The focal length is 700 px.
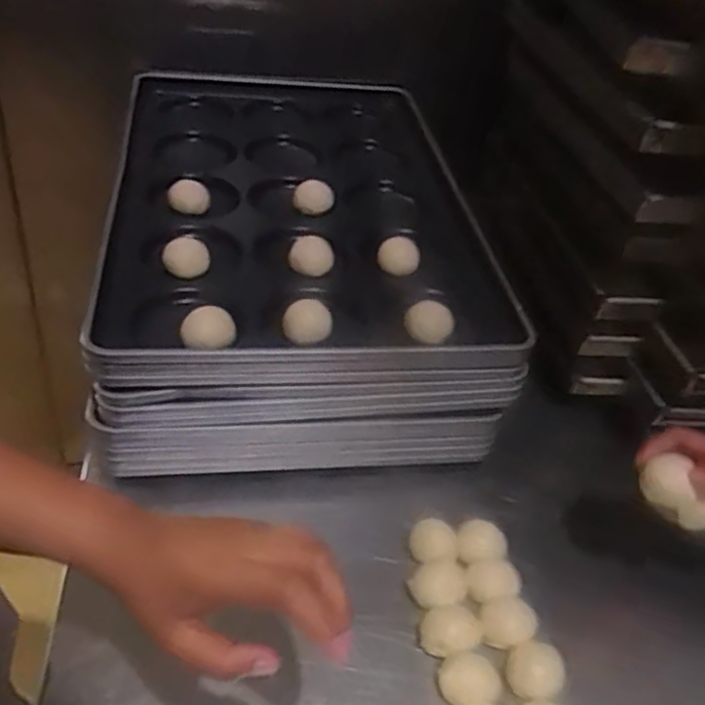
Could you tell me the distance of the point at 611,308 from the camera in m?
0.71

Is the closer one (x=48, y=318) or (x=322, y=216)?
(x=322, y=216)

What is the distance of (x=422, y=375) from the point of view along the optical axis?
634 millimetres

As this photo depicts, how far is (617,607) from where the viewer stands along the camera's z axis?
2.097 ft

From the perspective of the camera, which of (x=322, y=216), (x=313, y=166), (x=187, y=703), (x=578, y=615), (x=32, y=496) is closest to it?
(x=32, y=496)

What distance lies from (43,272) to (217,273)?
1.799 ft

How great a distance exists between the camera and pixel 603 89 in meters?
0.66

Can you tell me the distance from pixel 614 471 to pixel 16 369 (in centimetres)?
94.6

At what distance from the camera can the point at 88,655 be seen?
0.52 metres

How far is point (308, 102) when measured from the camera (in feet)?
3.44

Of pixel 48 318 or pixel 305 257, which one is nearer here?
pixel 305 257

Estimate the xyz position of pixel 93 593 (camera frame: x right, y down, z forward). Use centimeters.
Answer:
(-20.5, 19.0, 55.0)

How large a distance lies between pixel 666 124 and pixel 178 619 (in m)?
0.53

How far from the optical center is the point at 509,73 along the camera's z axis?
0.85 metres

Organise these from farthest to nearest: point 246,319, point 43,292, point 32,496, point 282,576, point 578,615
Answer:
point 43,292, point 246,319, point 578,615, point 32,496, point 282,576

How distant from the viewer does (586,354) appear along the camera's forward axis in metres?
0.76

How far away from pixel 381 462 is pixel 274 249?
0.26m

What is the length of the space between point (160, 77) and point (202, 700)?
0.81 meters

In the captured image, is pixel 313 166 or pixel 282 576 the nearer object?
pixel 282 576

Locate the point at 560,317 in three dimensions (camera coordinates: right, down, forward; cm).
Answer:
(23.4, -3.9, 78.5)

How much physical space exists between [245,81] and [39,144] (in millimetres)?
321

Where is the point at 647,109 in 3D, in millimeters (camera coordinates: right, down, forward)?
(253, -208, 596)

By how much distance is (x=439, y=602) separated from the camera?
59.7cm
